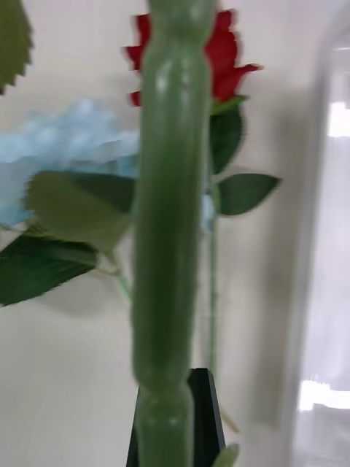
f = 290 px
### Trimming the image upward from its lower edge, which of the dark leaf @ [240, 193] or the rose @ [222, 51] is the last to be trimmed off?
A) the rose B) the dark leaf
A)

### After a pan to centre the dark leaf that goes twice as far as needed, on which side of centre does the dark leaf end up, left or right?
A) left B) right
A)

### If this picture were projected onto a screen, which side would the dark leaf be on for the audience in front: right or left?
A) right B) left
A)

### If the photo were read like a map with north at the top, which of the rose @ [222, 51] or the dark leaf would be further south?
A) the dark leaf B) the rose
A)

